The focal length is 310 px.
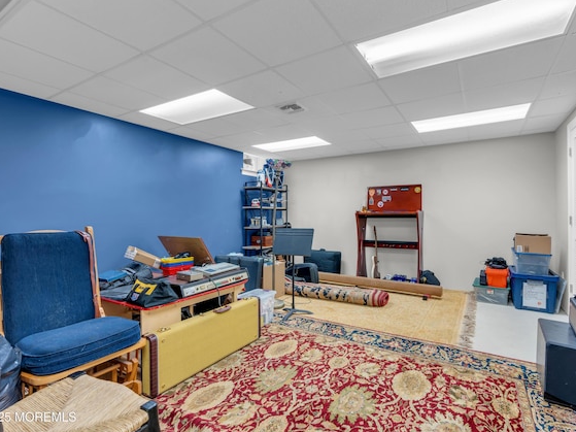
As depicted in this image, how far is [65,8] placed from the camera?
1899mm

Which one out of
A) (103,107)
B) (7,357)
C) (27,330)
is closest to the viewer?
(7,357)

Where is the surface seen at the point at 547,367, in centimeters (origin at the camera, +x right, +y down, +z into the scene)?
(176, 103, 199)

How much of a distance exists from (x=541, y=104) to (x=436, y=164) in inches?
80.2

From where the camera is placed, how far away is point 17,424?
1.22m

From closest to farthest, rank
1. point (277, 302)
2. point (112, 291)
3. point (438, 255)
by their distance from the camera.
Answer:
point (112, 291) → point (277, 302) → point (438, 255)

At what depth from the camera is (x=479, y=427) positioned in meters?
1.79

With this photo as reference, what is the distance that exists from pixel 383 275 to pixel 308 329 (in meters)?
2.84

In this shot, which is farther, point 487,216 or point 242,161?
point 242,161

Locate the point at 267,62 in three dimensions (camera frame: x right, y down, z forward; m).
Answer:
(-0.16, -1.24, 2.50)

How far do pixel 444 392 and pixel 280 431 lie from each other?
1210mm

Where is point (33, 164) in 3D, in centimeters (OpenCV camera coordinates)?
(-260, -53, 328)

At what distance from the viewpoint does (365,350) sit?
285 cm

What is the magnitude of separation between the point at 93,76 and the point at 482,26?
317 centimetres

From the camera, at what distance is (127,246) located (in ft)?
13.3

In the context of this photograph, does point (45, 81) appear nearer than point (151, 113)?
Yes

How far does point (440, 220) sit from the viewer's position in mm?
5230

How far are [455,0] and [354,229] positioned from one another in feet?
15.2

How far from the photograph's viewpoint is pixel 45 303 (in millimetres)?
1994

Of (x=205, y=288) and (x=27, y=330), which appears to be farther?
(x=205, y=288)

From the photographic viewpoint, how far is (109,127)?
12.9 ft

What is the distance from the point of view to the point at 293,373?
97.3 inches

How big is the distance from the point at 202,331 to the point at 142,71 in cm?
224
